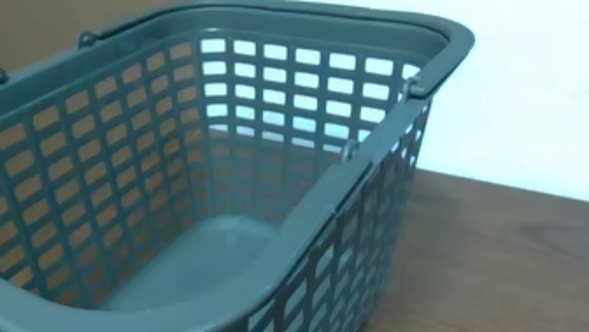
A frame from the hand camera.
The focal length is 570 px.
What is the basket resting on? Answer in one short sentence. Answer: The basket is resting on a brown surface.
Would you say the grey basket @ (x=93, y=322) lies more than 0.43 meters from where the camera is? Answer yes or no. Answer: no
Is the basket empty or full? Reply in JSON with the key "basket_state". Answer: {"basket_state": "empty"}
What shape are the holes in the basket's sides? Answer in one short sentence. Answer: The holes are roughly rectangular with rounded corners.
